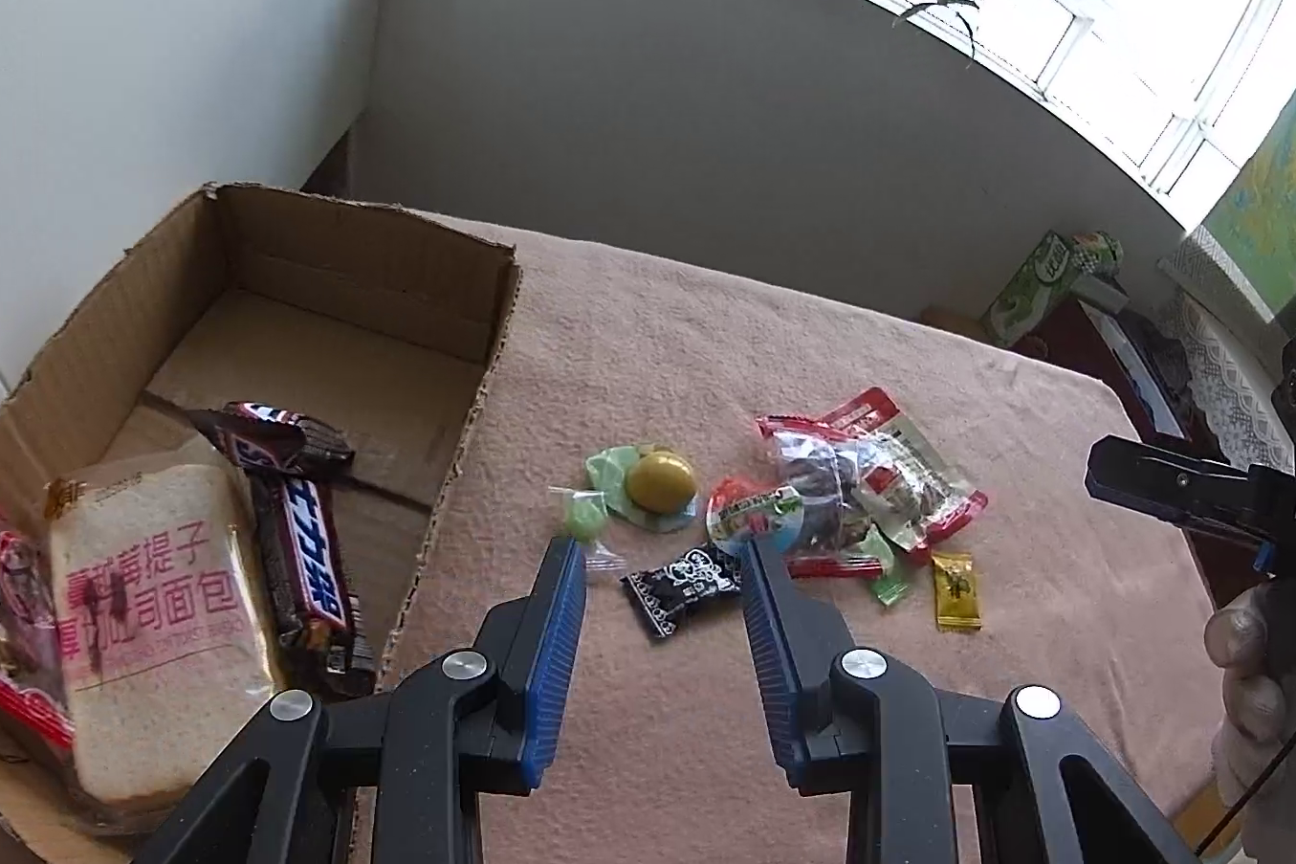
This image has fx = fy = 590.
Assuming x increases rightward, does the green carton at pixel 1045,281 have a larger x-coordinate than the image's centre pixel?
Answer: yes
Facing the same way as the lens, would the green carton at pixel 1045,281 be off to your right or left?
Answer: right
